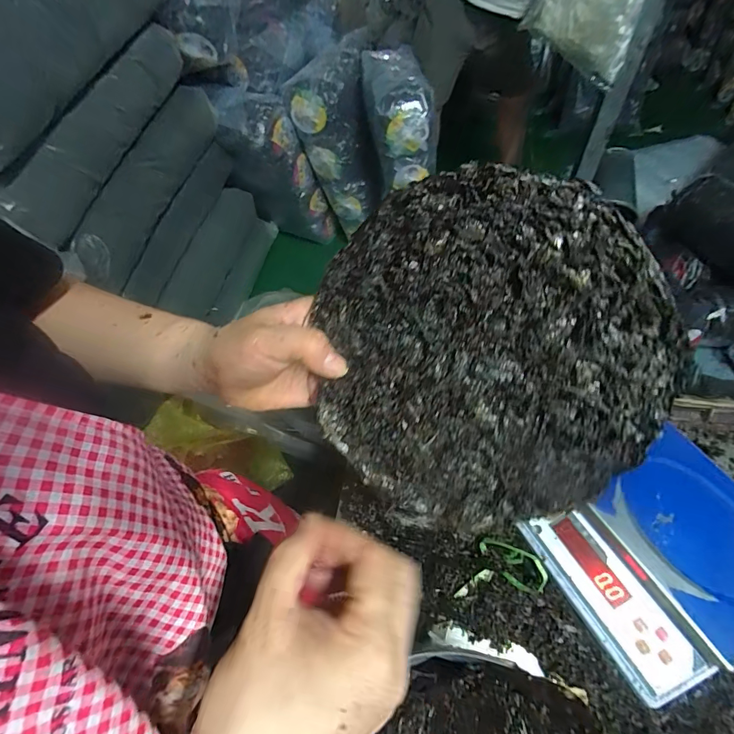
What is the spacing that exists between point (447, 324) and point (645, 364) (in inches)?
4.13

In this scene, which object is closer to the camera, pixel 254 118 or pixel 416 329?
pixel 416 329

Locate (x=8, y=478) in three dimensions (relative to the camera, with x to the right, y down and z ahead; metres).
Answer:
(-0.148, 0.046, 0.167)

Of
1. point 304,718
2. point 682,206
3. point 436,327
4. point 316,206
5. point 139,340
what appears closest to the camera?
point 304,718

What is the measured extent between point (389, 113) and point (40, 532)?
4.700 feet

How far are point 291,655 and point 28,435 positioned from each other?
14.9 centimetres

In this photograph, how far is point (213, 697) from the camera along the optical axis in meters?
0.172

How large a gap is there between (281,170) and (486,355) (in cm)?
163.0

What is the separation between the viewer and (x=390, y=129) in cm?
131.1

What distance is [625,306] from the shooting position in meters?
0.212

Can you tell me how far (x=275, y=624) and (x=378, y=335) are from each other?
0.159 m

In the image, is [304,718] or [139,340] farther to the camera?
[139,340]

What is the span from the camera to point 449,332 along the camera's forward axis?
9.52 inches

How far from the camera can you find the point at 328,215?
1.935 meters

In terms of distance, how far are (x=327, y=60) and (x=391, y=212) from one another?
1.610 m

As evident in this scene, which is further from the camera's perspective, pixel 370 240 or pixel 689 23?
pixel 689 23

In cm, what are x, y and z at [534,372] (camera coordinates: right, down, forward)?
(9.5, 0.3, 23.0)

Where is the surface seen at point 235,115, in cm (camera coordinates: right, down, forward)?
(-47.2, -89.9, 144.8)

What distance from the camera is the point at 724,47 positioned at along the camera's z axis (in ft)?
6.092

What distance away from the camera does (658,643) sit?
52.9 cm

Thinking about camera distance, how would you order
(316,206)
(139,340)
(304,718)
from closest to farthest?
(304,718) < (139,340) < (316,206)

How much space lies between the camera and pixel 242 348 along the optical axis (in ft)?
0.809

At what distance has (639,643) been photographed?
538 millimetres
